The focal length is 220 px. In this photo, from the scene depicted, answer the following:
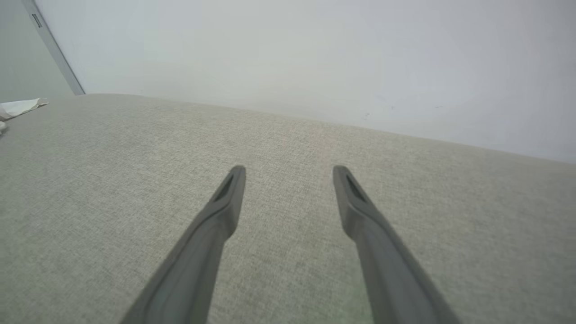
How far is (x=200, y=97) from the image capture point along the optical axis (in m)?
0.566

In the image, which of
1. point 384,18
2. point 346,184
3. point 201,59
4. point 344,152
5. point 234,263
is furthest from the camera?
point 201,59

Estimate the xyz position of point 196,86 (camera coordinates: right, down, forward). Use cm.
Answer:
(-22.8, -18.6, 55.0)

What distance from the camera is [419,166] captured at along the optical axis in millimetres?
203

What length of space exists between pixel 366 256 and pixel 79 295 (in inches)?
6.33

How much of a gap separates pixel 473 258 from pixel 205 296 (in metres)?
0.153

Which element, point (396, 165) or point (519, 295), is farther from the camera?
point (396, 165)

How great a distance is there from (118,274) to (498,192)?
0.929ft

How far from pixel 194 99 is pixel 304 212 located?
0.526 metres

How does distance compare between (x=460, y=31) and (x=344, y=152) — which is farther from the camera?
(x=460, y=31)

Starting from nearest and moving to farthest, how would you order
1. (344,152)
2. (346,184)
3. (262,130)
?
(346,184), (344,152), (262,130)

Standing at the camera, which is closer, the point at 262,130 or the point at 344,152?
the point at 344,152

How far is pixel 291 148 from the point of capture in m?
0.230

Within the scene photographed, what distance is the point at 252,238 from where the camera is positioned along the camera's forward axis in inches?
5.70

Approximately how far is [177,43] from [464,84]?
0.580 meters

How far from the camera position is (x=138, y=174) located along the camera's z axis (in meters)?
0.201

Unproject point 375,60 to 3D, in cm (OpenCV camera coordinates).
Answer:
(14.8, -16.7, 36.7)

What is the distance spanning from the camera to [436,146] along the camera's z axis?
0.240 m

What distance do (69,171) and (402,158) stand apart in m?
0.333

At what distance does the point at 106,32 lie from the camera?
571 mm

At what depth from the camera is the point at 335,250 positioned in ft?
0.447

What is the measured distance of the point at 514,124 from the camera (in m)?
0.335

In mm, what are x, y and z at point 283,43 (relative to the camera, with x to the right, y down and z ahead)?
(-7, -218, 409)
